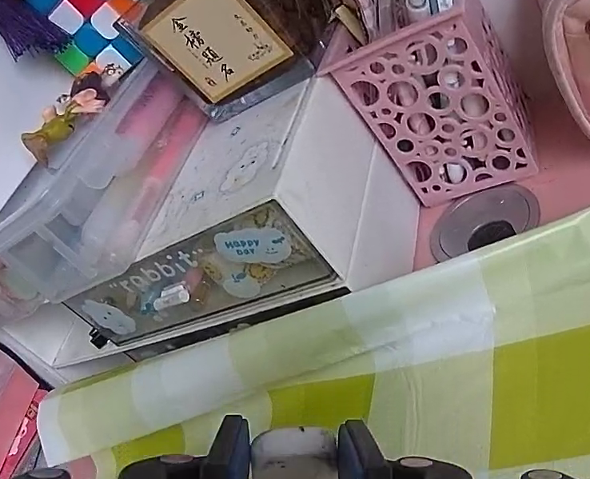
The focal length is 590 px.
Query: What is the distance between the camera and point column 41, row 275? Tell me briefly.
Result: Along the camera's viewing axis, point column 41, row 275 is 26 cm out.
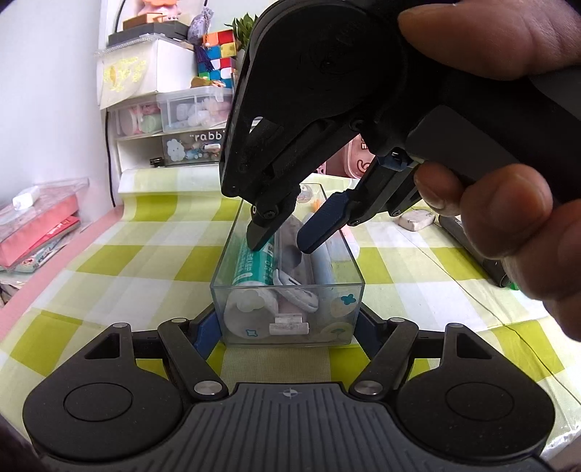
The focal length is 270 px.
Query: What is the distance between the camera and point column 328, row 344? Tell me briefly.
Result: Along the camera's viewing axis, point column 328, row 344 is 13 cm out.
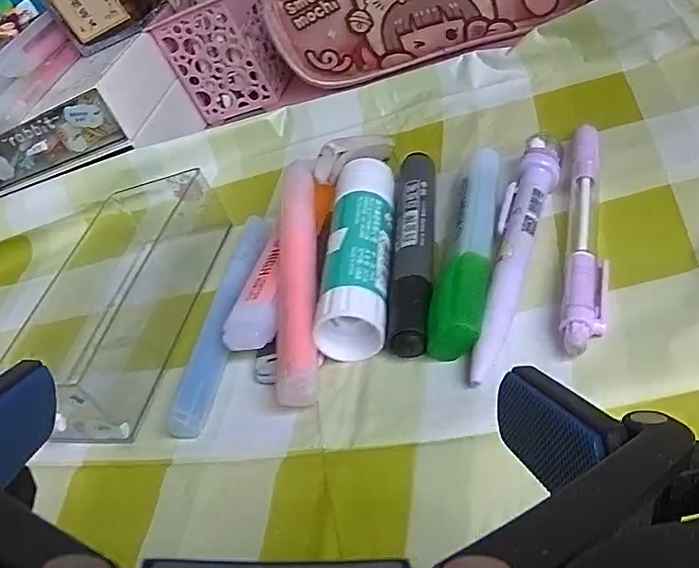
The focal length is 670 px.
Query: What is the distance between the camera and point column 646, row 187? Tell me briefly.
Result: Along the camera's viewing axis, point column 646, row 187 is 28 cm out.
